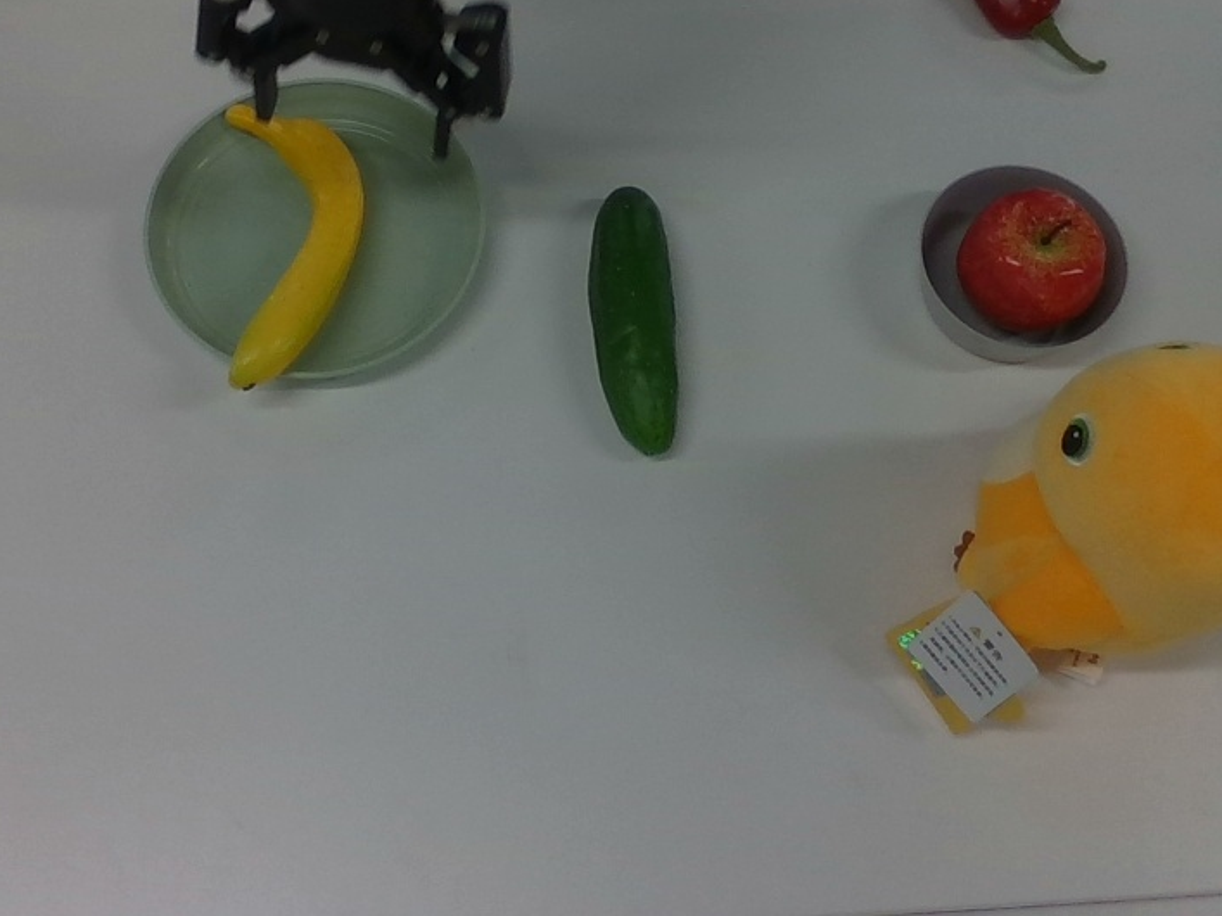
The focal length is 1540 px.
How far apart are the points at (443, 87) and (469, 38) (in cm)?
3.4
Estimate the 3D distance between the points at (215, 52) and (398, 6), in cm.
12.0
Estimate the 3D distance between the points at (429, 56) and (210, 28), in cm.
10.4
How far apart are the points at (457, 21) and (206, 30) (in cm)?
12.2
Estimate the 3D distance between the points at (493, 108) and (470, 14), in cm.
5.2
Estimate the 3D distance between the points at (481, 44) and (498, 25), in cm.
1.7
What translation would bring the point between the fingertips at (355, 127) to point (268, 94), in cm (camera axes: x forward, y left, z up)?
-2.0, 4.1, 1.4
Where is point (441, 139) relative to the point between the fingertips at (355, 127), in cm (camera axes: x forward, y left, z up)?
-2.0, -4.7, -0.8
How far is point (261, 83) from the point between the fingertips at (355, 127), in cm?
5.7
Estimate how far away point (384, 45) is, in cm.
71.4
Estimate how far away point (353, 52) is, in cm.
73.3
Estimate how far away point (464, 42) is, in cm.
72.5
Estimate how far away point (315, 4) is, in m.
0.671
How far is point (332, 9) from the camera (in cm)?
67.0
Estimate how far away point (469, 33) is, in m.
0.719
